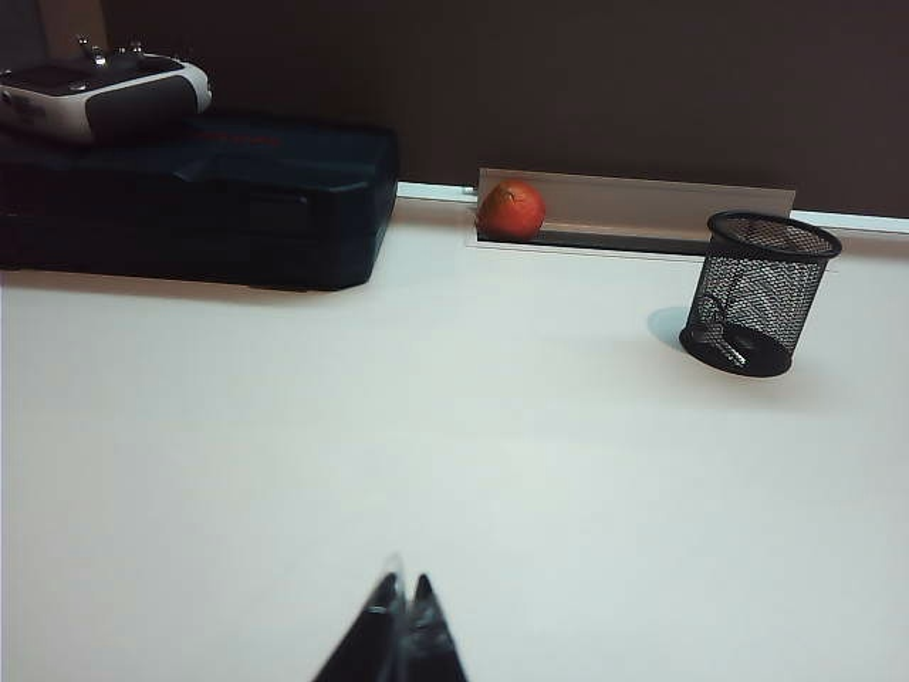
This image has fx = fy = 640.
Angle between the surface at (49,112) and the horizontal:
88°
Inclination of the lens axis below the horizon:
29°
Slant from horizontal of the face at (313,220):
90°
